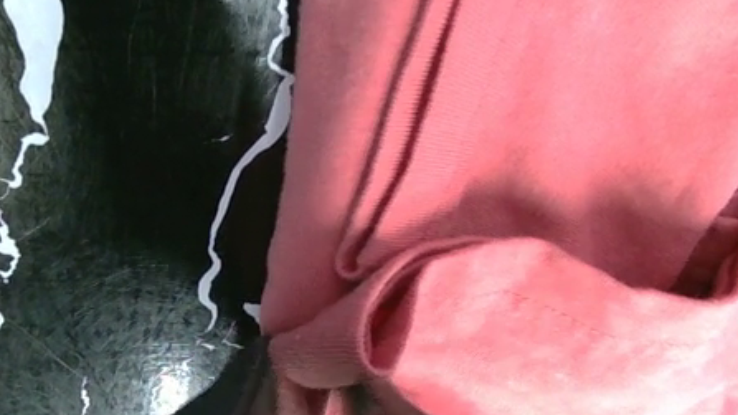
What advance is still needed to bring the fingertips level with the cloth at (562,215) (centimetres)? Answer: 2.4 cm
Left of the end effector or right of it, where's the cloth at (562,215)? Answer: right
